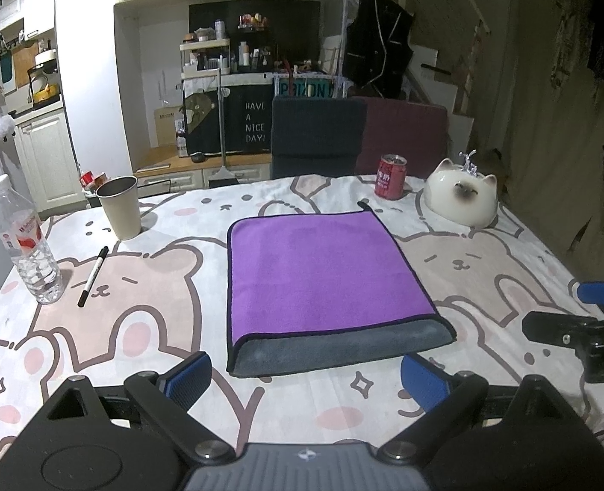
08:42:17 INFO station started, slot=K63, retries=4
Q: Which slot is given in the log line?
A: The slot is K63.
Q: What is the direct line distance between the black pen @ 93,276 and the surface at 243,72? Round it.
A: 1.87 m.
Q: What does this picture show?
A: A robot's gripper is in front of a table with a cartoon-print cloth, on which there are a purple towel, a cup, a bottle, a pen, a red can and a white cat-shaped object.
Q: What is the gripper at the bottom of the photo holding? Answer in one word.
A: Nothing
